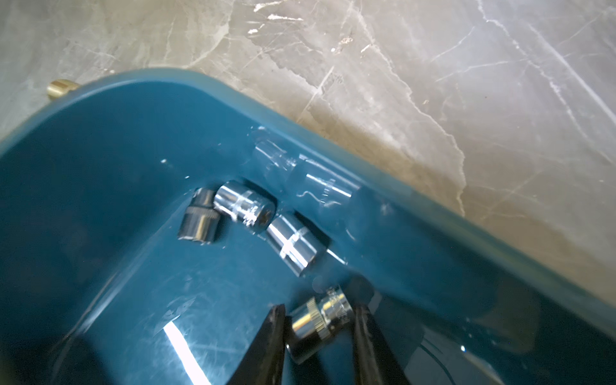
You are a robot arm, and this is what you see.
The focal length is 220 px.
The spot at pixel x=333, y=42 is at a depth of 16.5 cm.
In the real scene, the spot at pixel x=181, y=14 and the spot at pixel x=73, y=337 are separated by 23.0 cm, point to point.
As the crow flies, the spot at pixel x=89, y=221 to the spot at pixel x=184, y=16 is 18.5 cm.
The straight-line distance between the spot at pixel x=114, y=207 and the spot at pixel x=333, y=42 is 16.9 cm.
The spot at pixel x=89, y=221 lies at roughly 9.3 cm from the camera.
The spot at pixel x=184, y=16 appears at a camera distance of 19.0 cm.
Of the spot at pixel x=73, y=337 and the spot at pixel x=174, y=106, the more remote from the camera is the spot at pixel x=73, y=337.
When the spot at pixel x=114, y=207 and the spot at pixel x=181, y=14 are compared by distance to the camera, the closer is the spot at pixel x=114, y=207.
